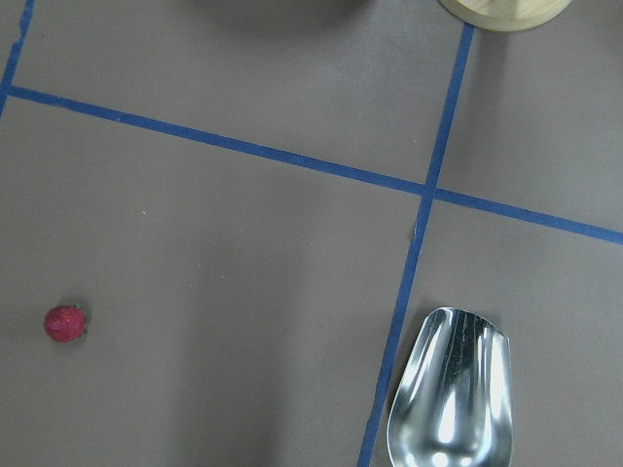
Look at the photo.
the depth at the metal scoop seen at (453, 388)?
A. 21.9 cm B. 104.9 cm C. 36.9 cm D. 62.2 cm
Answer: C. 36.9 cm
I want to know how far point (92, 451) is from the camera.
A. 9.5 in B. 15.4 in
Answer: B. 15.4 in
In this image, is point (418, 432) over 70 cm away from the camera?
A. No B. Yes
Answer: A. No
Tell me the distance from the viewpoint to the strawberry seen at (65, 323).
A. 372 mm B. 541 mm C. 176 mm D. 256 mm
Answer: A. 372 mm
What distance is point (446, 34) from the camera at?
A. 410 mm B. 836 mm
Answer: A. 410 mm
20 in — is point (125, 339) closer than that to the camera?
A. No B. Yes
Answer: B. Yes
